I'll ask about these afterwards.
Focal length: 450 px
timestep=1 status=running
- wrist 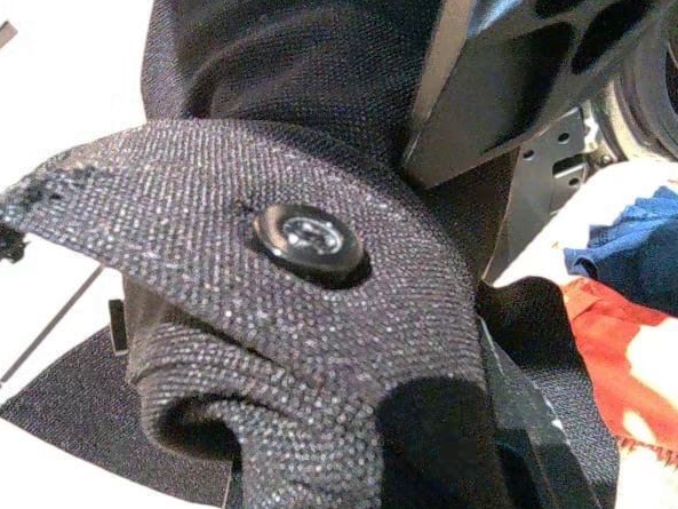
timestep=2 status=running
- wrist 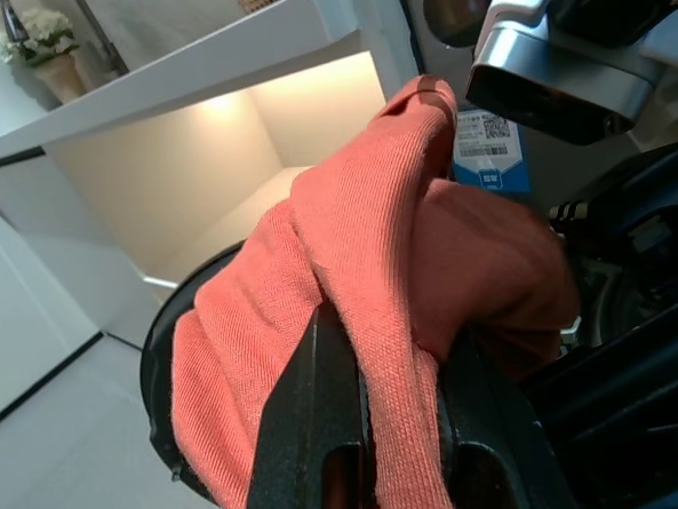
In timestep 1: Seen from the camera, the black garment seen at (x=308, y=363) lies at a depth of 6 centimetres.
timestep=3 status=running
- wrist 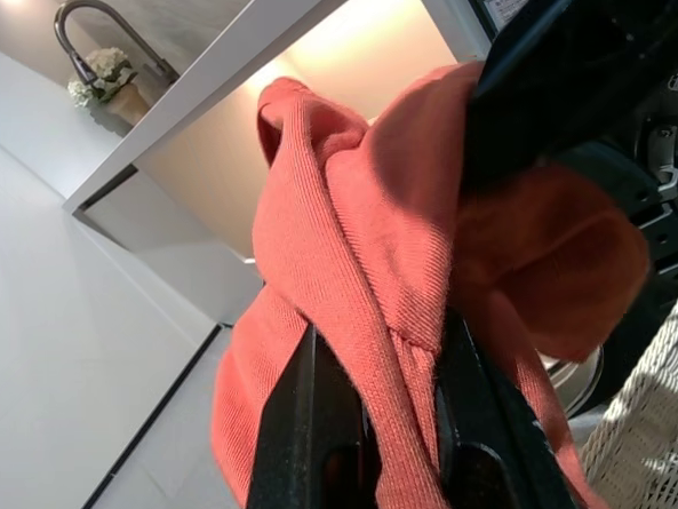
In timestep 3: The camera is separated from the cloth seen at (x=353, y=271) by 9 centimetres.
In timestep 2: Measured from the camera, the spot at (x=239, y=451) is 11 centimetres away.
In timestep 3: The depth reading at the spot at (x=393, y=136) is 11 centimetres.
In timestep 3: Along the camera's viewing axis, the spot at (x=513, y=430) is 7 centimetres out.
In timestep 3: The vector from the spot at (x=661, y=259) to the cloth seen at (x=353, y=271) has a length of 43 centimetres.
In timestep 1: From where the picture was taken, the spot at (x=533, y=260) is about 37 centimetres away.
